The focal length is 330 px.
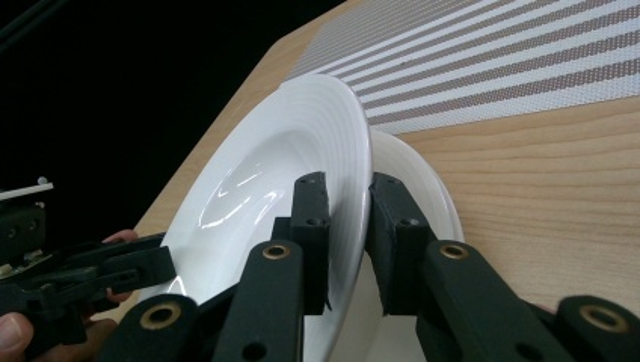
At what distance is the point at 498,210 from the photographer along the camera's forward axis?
0.16 m

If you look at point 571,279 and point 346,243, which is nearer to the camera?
point 346,243

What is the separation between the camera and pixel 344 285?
0.08m

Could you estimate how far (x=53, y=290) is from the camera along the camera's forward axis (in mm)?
190

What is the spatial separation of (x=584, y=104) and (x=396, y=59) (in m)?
0.18

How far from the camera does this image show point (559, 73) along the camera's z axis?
184mm

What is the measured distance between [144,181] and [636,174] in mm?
1197

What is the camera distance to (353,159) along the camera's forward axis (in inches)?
4.23

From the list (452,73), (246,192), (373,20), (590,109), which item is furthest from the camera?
(373,20)

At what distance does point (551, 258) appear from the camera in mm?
132

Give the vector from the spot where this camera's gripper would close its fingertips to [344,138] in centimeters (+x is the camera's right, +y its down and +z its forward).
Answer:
(0.1, -2.3, 1.6)

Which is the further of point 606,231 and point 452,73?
point 452,73

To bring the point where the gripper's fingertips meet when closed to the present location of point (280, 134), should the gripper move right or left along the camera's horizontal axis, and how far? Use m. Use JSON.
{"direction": "left", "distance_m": 0.033}

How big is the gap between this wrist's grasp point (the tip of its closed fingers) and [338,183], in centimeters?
0.8

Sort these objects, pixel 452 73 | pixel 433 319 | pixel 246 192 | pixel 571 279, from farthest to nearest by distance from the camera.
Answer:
pixel 452 73 → pixel 246 192 → pixel 571 279 → pixel 433 319

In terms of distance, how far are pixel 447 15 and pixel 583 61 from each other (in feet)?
0.51

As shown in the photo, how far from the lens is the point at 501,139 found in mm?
182

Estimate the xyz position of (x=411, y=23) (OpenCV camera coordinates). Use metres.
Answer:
(0.096, -0.165, 0.343)

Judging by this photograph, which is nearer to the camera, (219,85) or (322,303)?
(322,303)

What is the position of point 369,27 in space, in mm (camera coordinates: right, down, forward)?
(62, -193, 412)

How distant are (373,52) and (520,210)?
260mm

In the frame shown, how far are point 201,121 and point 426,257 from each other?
3.944 feet

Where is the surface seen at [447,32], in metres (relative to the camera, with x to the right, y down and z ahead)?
(0.112, -0.130, 0.285)

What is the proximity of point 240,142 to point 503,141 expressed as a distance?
16.4cm

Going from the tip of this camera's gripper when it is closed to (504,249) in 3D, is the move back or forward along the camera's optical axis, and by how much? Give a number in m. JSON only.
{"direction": "forward", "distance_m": 0.033}

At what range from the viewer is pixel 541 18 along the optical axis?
22.1 centimetres

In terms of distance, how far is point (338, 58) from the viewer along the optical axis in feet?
1.35
